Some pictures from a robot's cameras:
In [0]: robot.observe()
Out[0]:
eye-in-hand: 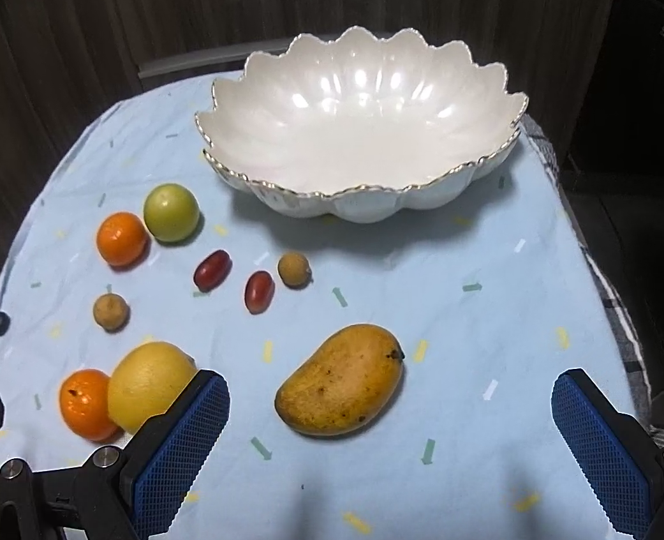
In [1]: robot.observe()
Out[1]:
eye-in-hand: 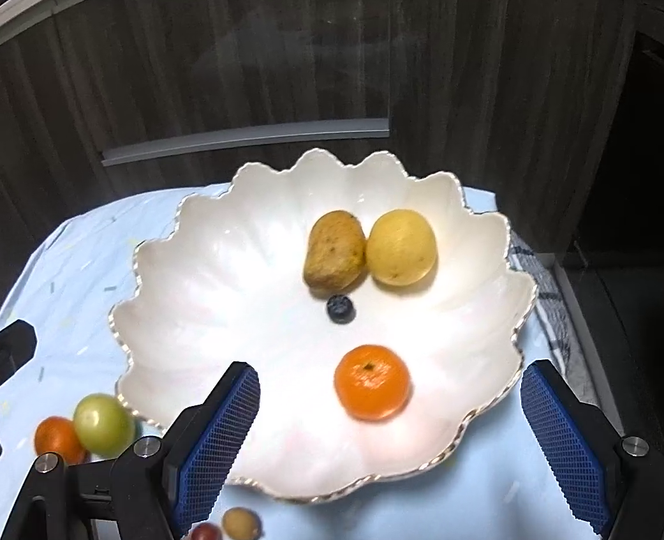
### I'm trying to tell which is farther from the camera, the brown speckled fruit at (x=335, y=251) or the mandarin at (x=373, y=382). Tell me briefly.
Looks like the brown speckled fruit.

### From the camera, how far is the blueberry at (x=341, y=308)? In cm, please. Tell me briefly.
Maybe 28.7 cm.

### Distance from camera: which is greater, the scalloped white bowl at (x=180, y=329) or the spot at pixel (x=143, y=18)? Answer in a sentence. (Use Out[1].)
The spot at pixel (x=143, y=18), it's more distant.

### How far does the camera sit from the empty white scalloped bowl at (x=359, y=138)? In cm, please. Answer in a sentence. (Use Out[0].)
Its depth is about 36.0 cm.

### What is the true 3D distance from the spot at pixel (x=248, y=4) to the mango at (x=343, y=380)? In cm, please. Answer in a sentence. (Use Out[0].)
It's about 71.3 cm.

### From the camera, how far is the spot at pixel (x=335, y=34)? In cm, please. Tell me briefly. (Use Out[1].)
Roughly 51.5 cm.

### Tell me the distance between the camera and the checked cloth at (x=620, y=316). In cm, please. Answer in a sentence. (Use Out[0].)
I'd say 22.7 cm.

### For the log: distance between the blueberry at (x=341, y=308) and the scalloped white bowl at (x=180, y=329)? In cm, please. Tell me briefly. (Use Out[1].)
approx 12.5 cm

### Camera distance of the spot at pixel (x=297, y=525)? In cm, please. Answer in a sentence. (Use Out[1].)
It's about 20.2 cm away.

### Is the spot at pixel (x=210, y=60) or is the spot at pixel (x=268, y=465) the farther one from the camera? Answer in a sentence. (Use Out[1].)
I'd go with the spot at pixel (x=210, y=60).

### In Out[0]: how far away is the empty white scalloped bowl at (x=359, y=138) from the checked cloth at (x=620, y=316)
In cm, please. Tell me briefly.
Somewhere around 27.8 cm.

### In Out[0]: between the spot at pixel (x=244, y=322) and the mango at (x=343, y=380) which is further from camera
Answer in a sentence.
The farther one is the spot at pixel (x=244, y=322).

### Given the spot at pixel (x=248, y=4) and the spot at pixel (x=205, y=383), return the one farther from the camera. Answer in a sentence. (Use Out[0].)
That's the spot at pixel (x=248, y=4).

